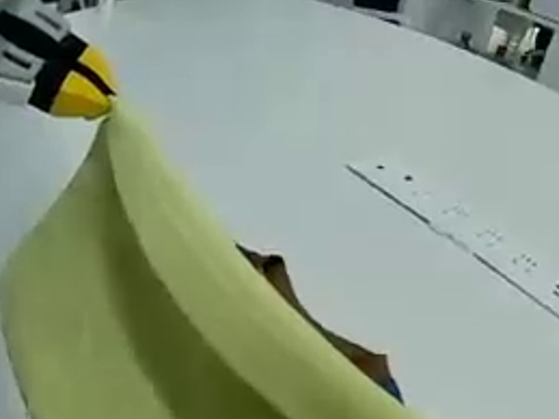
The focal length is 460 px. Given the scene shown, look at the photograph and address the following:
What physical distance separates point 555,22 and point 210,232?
7.609ft

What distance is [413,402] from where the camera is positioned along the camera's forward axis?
25.3 centimetres

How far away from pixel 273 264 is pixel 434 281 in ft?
0.42

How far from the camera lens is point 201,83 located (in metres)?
0.71

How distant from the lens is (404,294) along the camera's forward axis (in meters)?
0.33

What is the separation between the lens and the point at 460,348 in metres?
0.29

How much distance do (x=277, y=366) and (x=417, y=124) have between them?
51.3cm

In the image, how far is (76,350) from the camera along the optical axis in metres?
0.26

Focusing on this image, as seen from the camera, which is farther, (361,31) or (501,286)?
(361,31)

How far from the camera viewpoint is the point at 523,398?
0.25 meters

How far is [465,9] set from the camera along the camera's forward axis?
99.98 inches

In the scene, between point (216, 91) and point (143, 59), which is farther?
point (143, 59)

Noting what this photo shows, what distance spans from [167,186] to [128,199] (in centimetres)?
2.4

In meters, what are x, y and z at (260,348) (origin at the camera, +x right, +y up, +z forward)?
(-0.008, -0.048, 0.156)

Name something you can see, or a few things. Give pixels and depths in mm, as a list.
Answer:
- pale strip (486, 247): 378 mm

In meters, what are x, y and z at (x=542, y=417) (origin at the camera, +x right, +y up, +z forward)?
(0.164, -0.134, 0.233)

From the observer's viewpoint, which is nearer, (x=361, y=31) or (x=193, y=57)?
(x=193, y=57)

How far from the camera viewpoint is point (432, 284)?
340 mm
